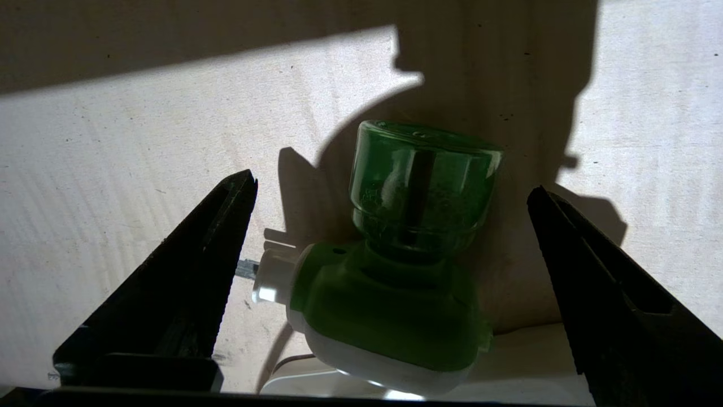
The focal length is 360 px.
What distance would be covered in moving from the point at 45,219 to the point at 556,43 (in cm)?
26.2

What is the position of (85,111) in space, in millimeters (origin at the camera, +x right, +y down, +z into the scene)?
(-134, -45, 173)

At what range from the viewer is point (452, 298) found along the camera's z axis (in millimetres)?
115

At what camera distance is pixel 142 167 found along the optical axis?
175 mm

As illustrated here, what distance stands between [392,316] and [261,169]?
0.285 feet

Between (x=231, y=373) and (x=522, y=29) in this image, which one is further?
(x=231, y=373)

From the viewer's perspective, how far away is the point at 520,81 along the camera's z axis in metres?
0.122

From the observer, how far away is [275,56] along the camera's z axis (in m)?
0.141

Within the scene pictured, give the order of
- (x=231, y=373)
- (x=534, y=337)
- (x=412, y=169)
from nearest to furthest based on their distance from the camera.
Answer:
1. (x=412, y=169)
2. (x=534, y=337)
3. (x=231, y=373)

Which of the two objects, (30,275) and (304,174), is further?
(30,275)

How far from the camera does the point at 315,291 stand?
0.386ft

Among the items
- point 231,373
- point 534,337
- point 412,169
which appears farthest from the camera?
point 231,373

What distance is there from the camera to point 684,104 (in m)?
0.113

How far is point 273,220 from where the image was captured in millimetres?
164

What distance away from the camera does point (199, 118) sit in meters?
0.158

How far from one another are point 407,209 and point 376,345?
42mm

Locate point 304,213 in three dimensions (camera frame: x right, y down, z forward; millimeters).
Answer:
(-26, 3, 160)

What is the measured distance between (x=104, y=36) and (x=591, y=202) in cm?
20.8

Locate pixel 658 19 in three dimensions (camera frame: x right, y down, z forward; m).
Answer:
(0.088, -0.056, 0.108)

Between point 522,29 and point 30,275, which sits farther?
point 30,275

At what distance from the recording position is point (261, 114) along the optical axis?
0.492 feet

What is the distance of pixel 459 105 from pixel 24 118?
21.4 cm

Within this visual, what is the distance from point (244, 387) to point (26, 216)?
157mm
